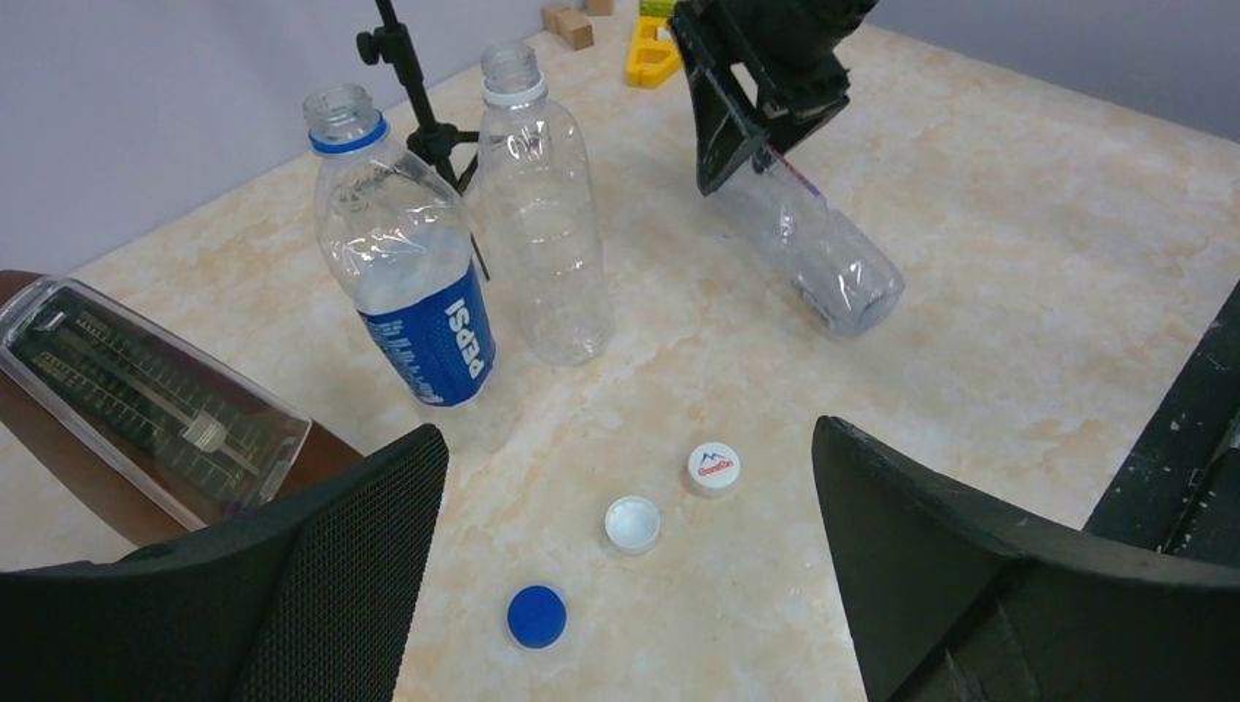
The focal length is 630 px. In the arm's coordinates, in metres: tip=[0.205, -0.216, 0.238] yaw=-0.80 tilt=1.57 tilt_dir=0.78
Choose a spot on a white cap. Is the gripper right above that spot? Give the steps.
White cap: pixel (712, 467)
Going straight down, the gripper lands at: (668, 671)
Error right in the image ≈ 0.030 m
Error up in the image ≈ 0.109 m
Image right, in the arm's axes = (cos(yaw), sin(yaw)) = (cos(-0.80), sin(-0.80)) = (0.697, -0.717)
Image up, in the arm's axes = (-sin(yaw), cos(yaw)) = (0.717, 0.697)
Move = error right · image right + error up · image up = 0.030 · (0.697, -0.717) + 0.109 · (0.717, 0.697) = (0.099, 0.054) m
Target = tip + move = (0.205, -0.216) + (0.099, 0.054) = (0.304, -0.162) m
Length of the move = √(0.099² + 0.054²) = 0.113 m
Lined up (within 0.02 m)? 0.113 ≥ 0.02, so no
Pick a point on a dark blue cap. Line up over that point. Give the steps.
Dark blue cap: pixel (535, 610)
Going straight down, the gripper lands at: (668, 671)
Error right in the image ≈ -0.069 m
Error up in the image ≈ 0.028 m
Image right, in the arm's axes = (cos(yaw), sin(yaw)) = (cos(-0.80), sin(-0.80)) = (0.697, -0.717)
Image up, in the arm's axes = (-sin(yaw), cos(yaw)) = (0.717, 0.697)
Move = error right · image right + error up · image up = -0.069 · (0.697, -0.717) + 0.028 · (0.717, 0.697) = (-0.028, 0.069) m
Target = tip + move = (0.205, -0.216) + (-0.028, 0.069) = (0.177, -0.147) m
Length of the move = √((-0.028)² + 0.069²) = 0.074 m
Lined up before moving (within 0.02 m)? 0.074 ≥ 0.02, so no
